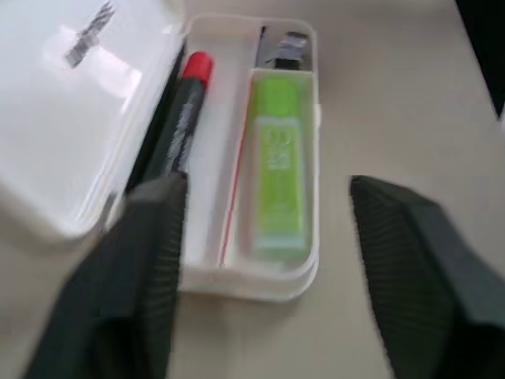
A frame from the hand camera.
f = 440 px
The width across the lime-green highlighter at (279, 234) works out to 23 millimeters.
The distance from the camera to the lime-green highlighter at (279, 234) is 175 millimeters.
